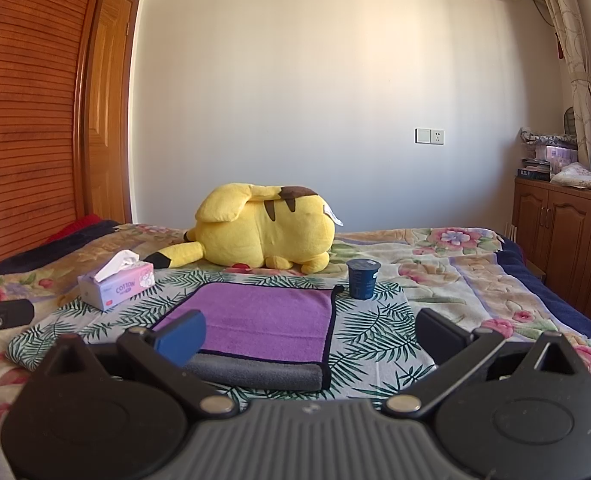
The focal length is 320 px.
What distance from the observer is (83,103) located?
87.4 centimetres

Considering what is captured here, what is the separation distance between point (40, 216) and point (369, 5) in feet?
6.28

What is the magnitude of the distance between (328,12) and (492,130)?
1177 millimetres

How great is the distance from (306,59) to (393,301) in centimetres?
153.7

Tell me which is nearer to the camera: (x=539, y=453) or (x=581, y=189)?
(x=539, y=453)

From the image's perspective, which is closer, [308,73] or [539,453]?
[539,453]

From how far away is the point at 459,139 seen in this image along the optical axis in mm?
1565

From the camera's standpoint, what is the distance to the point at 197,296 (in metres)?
0.59

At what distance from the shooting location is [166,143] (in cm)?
185.5

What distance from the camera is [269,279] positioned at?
2.282 feet

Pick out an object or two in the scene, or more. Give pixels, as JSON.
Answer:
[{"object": "wooden cabinet", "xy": [589, 247]}]

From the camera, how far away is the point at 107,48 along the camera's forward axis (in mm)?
1465

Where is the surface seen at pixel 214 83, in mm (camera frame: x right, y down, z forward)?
(-501, -939, 1711)

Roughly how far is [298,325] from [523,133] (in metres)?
1.79

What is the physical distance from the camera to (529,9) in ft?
3.95

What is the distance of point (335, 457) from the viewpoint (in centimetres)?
4.3

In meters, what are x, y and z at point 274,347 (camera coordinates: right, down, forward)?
(-0.031, 0.152, 0.433)

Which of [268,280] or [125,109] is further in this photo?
[125,109]
